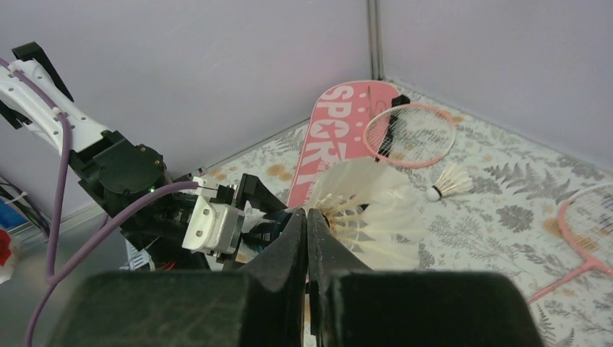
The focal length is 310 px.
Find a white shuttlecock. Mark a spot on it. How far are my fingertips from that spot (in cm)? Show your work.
Where the fingertips would meet: at (307, 215), depth ≈ 14.9 cm
White shuttlecock: at (454, 182), depth ≈ 59.8 cm
Ahead = object depth - fingertip depth = 59.8 - 14.9 = 44.9 cm
Right of the fingertips ≈ 27.9 cm
Down from the fingertips ≈ -0.8 cm
Distance = sqrt(ahead^2 + right^2 + down^2) = sqrt(44.9^2 + 27.9^2 + (-0.8)^2) = 52.9 cm
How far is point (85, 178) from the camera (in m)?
0.343
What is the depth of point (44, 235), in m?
0.737
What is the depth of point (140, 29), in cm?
66.1
